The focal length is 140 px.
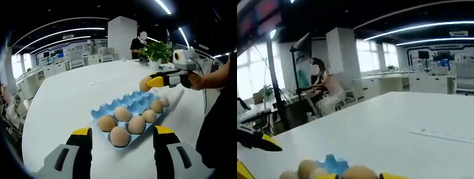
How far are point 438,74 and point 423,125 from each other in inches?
90.45

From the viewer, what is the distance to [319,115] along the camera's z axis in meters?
2.093

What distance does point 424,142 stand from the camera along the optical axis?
30.9cm

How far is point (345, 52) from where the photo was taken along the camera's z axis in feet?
14.131

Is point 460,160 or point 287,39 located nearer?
point 460,160

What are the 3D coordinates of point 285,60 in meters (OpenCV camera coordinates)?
(-2.385, -1.057, 4.141)

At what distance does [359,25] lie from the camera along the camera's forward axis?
4307 millimetres

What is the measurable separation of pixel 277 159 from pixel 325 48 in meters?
5.240

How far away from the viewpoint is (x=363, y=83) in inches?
141.75

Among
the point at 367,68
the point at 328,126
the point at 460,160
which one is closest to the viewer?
the point at 460,160

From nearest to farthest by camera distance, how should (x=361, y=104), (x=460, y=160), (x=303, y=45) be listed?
(x=460, y=160) < (x=361, y=104) < (x=303, y=45)

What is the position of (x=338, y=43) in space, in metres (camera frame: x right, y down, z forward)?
(-0.537, -1.498, 4.179)

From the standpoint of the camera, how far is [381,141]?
1.189ft

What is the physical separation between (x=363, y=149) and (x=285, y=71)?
179.35 inches

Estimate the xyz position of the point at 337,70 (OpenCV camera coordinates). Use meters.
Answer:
(-0.591, -0.634, 4.416)

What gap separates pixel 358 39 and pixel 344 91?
387.9cm

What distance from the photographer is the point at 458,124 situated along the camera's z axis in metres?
0.362

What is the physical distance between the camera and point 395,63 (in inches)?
249.68

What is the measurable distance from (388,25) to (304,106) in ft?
14.120

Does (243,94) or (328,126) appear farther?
(243,94)

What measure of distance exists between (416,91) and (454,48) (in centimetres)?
550.7

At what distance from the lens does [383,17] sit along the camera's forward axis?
3.830 m

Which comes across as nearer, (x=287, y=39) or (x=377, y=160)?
(x=377, y=160)
